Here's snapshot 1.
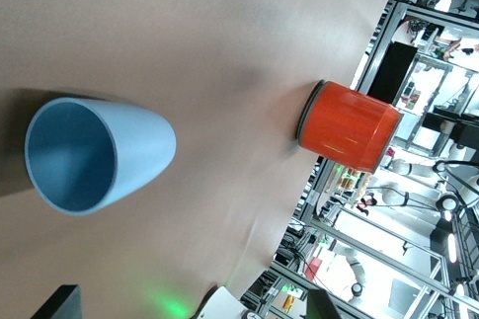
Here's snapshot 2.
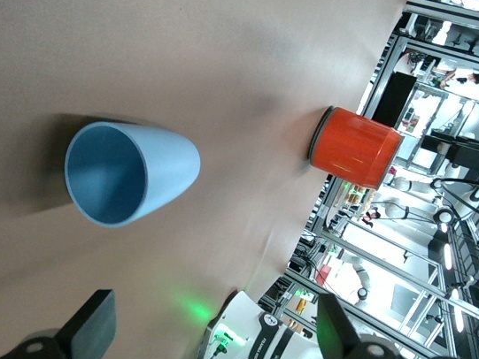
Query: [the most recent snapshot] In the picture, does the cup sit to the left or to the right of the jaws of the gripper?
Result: left
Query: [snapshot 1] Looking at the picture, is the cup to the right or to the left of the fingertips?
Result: left
